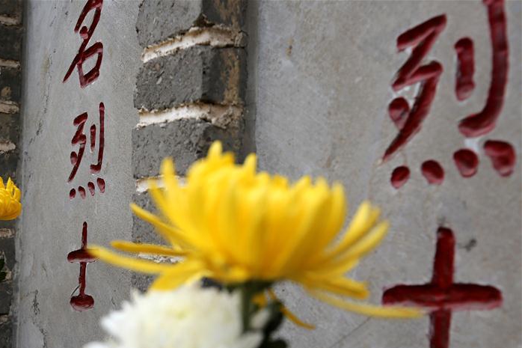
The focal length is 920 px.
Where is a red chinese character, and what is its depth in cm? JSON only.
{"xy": [439, 326], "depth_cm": 79.0}
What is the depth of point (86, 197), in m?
1.22
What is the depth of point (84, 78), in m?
1.23
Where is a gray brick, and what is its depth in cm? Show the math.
Pixel: (177, 144)
Edges: (132, 153), (239, 131)
Size in pixels = sqrt((239 - 132)^2 + (153 - 131)^2) = 109 px
Physical size ≈ 11.4 cm
Distance = focal length * physical size / size in pixels = 920 * 11.4 / 109 = 96.2 cm
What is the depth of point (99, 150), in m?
1.19
